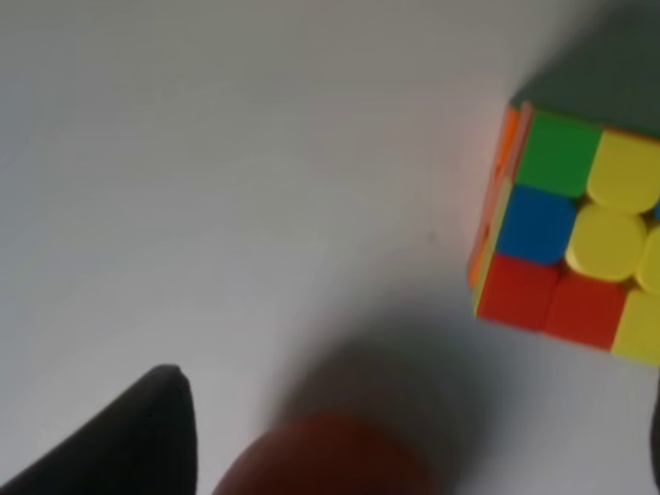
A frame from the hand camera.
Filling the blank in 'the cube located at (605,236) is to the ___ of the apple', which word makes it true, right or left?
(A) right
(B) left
A
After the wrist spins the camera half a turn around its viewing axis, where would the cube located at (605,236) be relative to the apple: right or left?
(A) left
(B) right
A
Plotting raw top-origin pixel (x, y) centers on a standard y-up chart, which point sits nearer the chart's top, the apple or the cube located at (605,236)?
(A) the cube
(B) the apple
B
